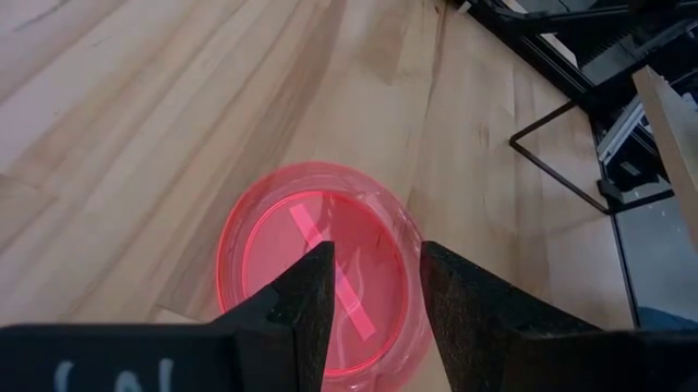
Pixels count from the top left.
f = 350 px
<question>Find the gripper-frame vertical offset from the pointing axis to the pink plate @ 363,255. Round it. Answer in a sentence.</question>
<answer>The TCP, moving up or down in the gripper's own frame to center on the pink plate @ 363,255, needs to go 7 cm down.</answer>
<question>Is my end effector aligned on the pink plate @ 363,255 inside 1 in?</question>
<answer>No.</answer>
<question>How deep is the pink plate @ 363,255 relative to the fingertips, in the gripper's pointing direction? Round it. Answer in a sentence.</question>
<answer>Along the gripper's pointing direction, the pink plate @ 363,255 lies ahead of the fingertips by 13 cm.</answer>
